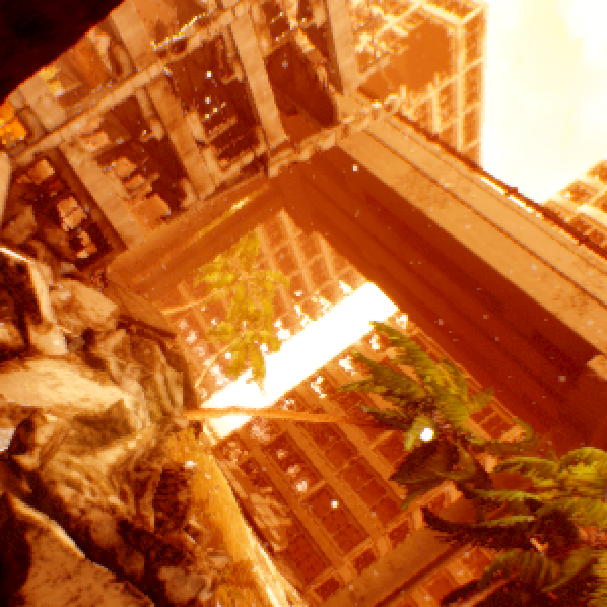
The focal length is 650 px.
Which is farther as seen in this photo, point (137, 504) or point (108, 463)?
point (137, 504)

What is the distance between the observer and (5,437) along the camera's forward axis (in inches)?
272

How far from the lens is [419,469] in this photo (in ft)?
69.0

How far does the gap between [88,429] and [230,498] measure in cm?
2333

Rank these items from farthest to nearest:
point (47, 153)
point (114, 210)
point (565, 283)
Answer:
point (565, 283) > point (114, 210) > point (47, 153)

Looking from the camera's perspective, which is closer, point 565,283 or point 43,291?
point 43,291

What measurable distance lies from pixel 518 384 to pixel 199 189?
2052cm

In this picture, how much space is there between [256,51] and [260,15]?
99cm

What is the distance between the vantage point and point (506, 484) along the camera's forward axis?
90.6ft

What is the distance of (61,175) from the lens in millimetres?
18989

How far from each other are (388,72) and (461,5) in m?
9.04

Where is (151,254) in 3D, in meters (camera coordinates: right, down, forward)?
(-9.59, -2.89, 40.08)

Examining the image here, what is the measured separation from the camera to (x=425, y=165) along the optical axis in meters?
33.1

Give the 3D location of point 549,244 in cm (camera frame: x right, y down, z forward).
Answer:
(1016, -229, 2907)

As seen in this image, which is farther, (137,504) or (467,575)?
(467,575)

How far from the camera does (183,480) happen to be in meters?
10.2

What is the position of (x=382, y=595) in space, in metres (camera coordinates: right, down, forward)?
(3.26, 12.36, 26.63)

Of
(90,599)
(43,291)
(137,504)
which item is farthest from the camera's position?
(43,291)

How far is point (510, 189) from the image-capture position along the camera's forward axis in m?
31.2

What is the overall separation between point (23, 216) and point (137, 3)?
40.0m

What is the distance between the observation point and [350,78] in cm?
2354

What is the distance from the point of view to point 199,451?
26.4 metres

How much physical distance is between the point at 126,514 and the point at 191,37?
15177 millimetres
